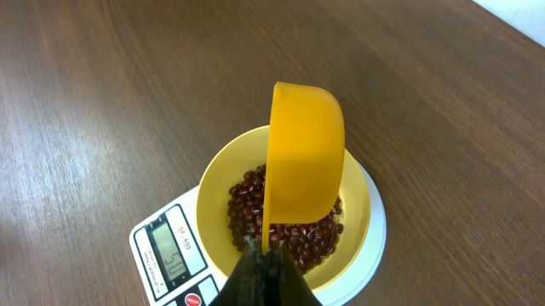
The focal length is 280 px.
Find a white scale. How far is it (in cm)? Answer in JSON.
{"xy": [182, 280], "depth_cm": 23.8}
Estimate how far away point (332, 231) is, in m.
0.213
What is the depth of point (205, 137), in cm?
31.8
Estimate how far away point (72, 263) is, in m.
0.278
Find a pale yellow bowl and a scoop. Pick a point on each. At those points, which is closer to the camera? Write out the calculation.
Pale yellow bowl: pixel (243, 154), depth ≈ 22.4 cm
Scoop: pixel (305, 149), depth ≈ 10.7 cm
Comparison: 10.7 < 22.4
Closer to the camera: scoop
